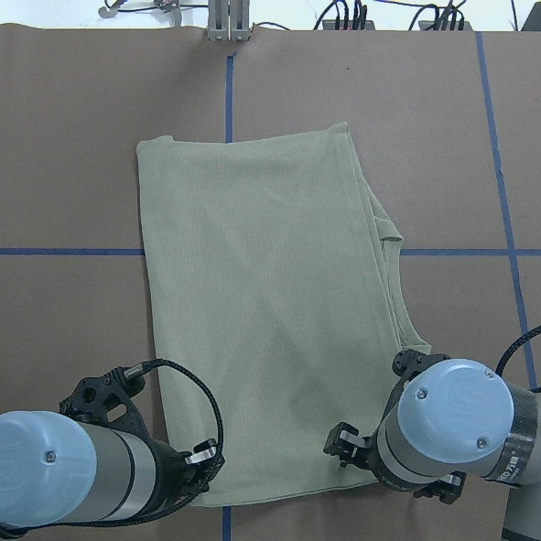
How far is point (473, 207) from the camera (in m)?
0.932
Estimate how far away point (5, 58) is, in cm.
101.6
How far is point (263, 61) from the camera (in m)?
1.024
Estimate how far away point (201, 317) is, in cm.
85.2
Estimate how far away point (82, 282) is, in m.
0.887
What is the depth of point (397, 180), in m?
0.927
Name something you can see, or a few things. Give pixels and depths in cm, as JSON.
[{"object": "aluminium frame post", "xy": [228, 20], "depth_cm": 99.1}]
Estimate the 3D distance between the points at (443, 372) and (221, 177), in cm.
55.3
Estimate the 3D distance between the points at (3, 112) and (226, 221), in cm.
39.3
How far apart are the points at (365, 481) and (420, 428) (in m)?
0.319
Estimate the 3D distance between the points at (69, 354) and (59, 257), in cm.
14.3
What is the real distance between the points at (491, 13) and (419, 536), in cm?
98.2
